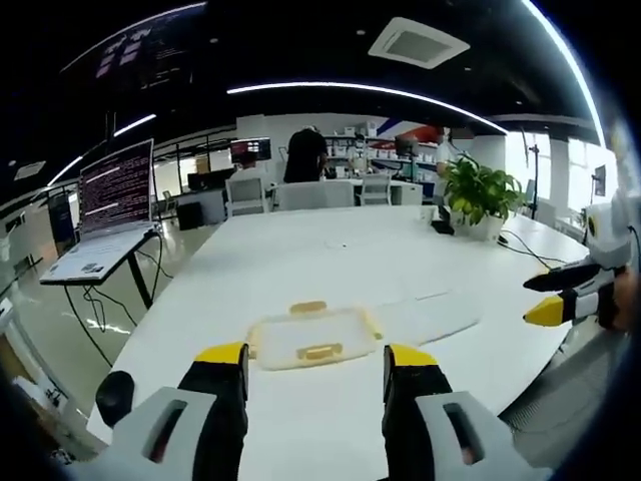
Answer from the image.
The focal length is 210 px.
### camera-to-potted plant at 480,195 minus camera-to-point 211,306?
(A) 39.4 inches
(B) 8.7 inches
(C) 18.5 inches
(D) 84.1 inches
B

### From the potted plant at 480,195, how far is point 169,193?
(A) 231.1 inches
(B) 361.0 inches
A

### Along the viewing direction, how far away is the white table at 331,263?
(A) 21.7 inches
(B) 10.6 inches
A

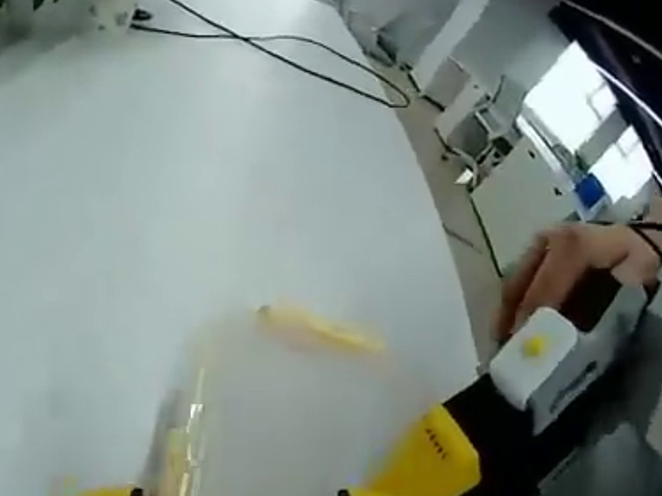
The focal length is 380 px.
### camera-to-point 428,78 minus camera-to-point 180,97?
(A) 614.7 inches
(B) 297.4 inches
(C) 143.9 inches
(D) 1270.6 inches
C

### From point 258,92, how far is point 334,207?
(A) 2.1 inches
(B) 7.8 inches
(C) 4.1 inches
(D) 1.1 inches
B

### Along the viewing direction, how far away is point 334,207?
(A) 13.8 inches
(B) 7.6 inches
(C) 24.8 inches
A

